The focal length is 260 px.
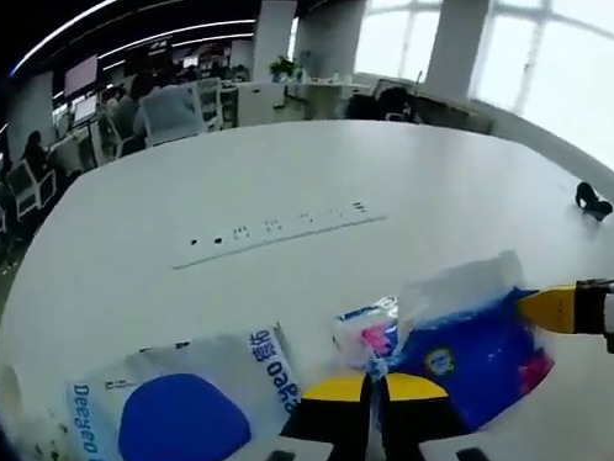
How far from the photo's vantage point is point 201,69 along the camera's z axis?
4.299 m

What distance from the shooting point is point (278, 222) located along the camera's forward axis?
33.8 centimetres

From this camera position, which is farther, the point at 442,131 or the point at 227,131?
the point at 442,131

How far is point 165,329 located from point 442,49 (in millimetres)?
3286

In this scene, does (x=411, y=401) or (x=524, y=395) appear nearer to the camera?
(x=411, y=401)

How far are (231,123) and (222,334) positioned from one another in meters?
3.005

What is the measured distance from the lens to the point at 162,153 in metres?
0.617

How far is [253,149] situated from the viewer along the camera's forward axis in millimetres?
582

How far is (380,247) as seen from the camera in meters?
0.298

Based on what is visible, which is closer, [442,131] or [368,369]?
[368,369]

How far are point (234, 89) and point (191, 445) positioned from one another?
3.032 m

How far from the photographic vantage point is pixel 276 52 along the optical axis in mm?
4363

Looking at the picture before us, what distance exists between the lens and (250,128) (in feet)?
2.466

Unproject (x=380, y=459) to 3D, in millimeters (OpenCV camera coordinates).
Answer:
(39, 149, 117)

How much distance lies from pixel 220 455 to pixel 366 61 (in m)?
4.523

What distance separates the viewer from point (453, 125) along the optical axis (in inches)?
75.17

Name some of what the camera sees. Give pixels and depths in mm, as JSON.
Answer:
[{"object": "white table", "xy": [353, 169], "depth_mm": 489}, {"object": "flush socket strip", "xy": [279, 228], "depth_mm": 328}]

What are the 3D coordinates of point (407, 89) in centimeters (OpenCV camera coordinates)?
(92.6, -148.4, 225.6)
